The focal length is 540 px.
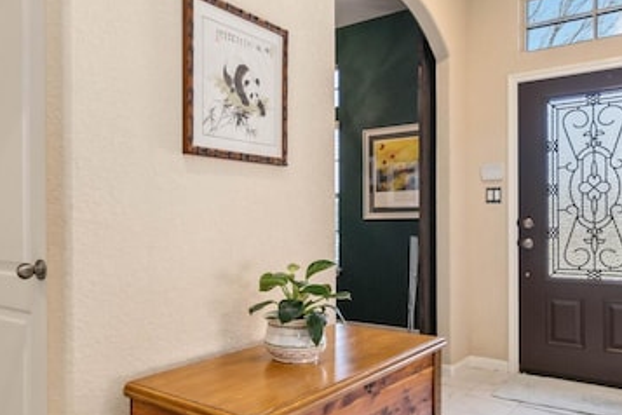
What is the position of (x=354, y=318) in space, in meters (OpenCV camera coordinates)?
(0.41, 1.09, 5.27)

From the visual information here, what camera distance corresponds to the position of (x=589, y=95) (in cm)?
381

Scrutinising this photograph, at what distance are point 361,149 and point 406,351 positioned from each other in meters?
3.52

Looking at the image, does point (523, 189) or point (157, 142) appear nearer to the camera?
point (157, 142)

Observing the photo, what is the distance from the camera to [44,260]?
5.36ft

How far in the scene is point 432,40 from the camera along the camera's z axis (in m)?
3.93

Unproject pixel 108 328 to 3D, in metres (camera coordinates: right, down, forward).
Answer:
(-0.61, 0.36, 1.55)

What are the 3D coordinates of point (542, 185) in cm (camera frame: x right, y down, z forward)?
(160, -14, 391)

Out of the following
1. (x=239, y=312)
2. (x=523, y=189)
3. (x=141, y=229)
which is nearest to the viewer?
(x=141, y=229)

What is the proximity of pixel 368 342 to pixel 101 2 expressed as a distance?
1.48 metres

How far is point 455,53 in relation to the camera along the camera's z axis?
13.4 feet

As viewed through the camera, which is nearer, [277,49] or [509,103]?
[277,49]

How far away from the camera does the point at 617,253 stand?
145 inches

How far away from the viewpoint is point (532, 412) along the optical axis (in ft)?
10.4

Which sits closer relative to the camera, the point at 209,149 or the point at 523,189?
the point at 209,149

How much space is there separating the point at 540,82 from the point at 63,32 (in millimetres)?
3388

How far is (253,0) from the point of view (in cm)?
214

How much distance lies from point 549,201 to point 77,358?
3.37 meters

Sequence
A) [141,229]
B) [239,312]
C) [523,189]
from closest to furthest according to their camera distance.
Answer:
[141,229]
[239,312]
[523,189]

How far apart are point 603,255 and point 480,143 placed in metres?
1.14

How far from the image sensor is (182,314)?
70.1 inches

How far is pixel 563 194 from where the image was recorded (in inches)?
151

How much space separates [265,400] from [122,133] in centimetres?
89
